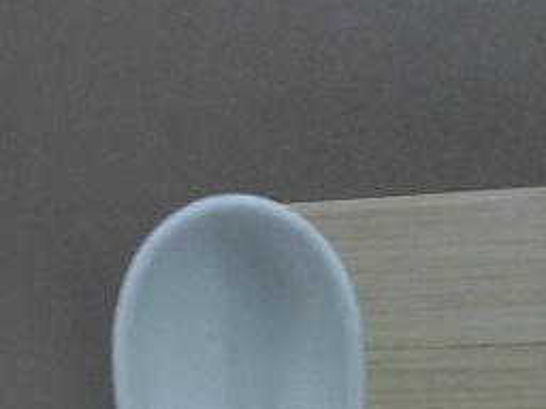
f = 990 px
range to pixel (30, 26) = 30.2 centimetres
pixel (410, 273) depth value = 27.2 centimetres
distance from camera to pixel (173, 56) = 29.8 centimetres
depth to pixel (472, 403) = 26.7 centimetres
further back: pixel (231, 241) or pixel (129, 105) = pixel (129, 105)
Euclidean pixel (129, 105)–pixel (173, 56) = 2.0 centimetres
